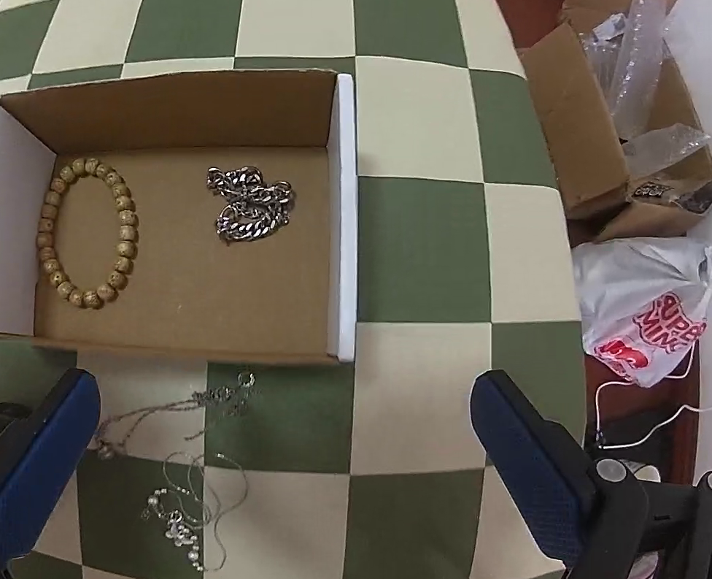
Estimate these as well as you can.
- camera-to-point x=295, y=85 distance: 0.186 metres
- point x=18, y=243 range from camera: 0.192 metres
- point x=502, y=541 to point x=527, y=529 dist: 0.017 metres
